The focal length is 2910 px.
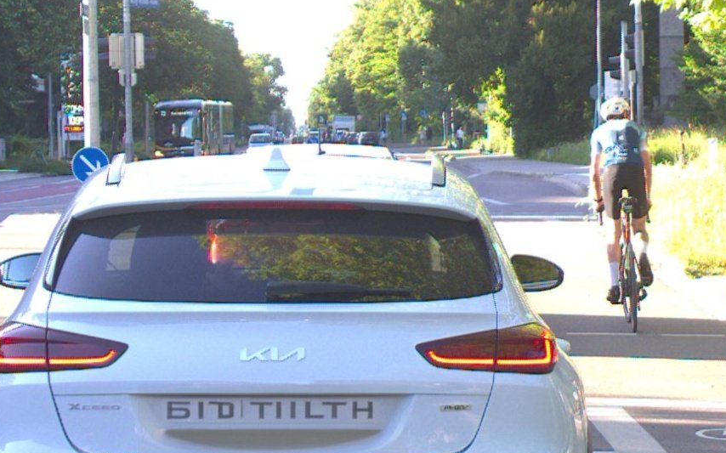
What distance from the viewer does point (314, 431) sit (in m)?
7.55

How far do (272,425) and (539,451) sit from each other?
28.2 inches

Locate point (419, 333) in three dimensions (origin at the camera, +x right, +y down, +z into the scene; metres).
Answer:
(0.15, 0.28, 7.64)

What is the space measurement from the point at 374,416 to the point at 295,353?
0.85 feet

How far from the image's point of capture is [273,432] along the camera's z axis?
24.7 ft

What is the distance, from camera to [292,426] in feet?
24.7

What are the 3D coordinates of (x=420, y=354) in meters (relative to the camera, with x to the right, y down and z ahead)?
(0.15, 0.33, 7.60)

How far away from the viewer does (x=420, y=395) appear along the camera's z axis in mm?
7559

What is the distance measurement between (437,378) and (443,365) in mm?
41

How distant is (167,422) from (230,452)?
192mm

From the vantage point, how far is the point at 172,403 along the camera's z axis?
7536 mm

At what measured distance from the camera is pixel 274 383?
24.8 ft

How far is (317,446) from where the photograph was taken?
7.54 m

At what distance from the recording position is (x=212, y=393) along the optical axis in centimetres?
753

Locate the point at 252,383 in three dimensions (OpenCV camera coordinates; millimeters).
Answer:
(-284, 404, 7560)

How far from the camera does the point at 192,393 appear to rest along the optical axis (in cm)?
756

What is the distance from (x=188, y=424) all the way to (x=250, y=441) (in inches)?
6.5
